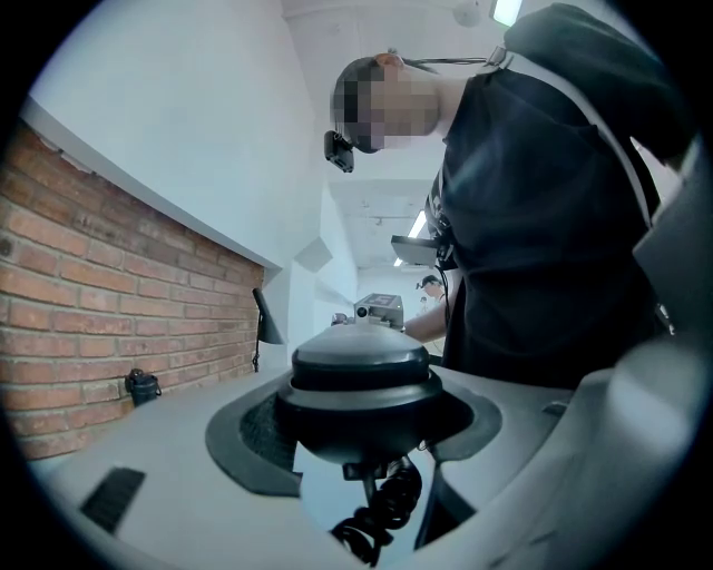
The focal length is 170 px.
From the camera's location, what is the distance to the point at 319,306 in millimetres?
2196

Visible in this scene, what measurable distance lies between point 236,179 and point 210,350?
69.9 centimetres

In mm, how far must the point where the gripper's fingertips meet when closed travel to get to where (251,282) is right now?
935

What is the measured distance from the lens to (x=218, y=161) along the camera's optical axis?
414mm

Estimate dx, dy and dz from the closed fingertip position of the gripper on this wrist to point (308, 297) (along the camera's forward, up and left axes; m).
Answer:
(1.075, -0.057, 0.344)

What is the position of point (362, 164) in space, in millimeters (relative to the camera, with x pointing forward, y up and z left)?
(1171, 941, -64)

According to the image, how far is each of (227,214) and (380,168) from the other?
112.5cm

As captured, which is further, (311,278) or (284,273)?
(311,278)

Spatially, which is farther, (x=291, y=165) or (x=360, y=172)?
(x=360, y=172)

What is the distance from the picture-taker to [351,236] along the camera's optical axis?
416.4cm

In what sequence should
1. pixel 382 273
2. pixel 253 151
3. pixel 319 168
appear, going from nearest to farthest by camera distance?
pixel 253 151, pixel 319 168, pixel 382 273

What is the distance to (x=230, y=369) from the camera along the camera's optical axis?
63.2 centimetres

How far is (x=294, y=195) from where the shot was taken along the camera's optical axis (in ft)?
3.447

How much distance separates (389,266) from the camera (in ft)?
19.192

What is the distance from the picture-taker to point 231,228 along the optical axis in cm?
53.2

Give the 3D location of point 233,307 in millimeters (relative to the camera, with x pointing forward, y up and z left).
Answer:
(703, -122, 583)

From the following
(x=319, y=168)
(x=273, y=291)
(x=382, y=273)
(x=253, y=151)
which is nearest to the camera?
(x=253, y=151)

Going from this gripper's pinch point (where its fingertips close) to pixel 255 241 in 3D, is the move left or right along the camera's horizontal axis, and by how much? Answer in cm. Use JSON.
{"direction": "left", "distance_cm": 45.6}

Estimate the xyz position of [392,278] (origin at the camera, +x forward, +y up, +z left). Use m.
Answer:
(5.648, 0.126, -1.302)

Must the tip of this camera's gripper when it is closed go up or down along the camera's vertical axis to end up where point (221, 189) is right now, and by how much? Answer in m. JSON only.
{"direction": "up", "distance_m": 0.382}

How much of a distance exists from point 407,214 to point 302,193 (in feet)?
8.841

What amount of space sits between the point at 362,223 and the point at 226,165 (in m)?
3.244

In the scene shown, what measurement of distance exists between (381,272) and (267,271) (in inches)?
197.44

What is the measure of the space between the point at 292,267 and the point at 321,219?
1.145 ft

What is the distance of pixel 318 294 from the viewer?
2.165m

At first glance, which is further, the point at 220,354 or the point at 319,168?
the point at 319,168

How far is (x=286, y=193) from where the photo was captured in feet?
3.094
